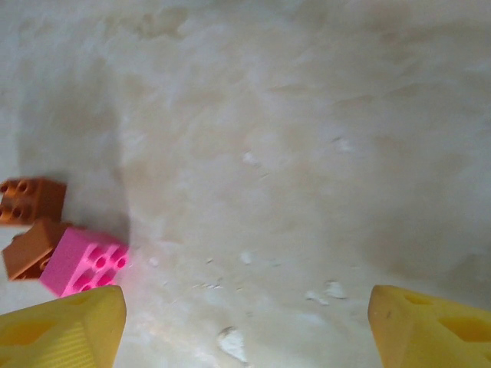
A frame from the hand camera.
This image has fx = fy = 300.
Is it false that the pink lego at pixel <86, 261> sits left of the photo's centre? no
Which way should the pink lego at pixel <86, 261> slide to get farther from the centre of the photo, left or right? left
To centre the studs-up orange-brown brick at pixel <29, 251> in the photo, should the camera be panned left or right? left
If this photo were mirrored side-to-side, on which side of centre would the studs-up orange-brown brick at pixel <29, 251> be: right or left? right
